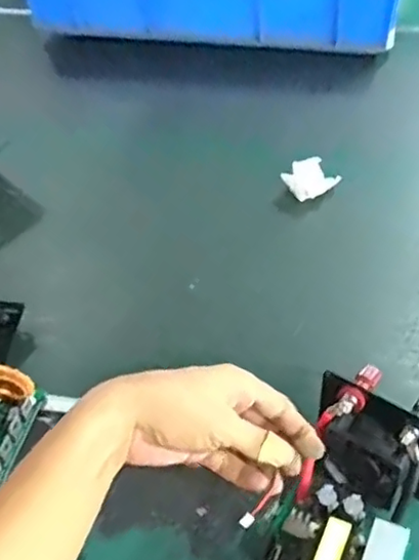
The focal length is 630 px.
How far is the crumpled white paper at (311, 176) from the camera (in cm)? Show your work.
Edge pixels: (287, 190), (321, 159)
Physical size ≈ 5.4 cm
Apparent size = sqrt((321 - 287)^2 + (190 - 159)^2) = 46 px
Distance from the camera = focal length * physical size / apparent size = 630 * 5.4 / 46 = 74.0 cm
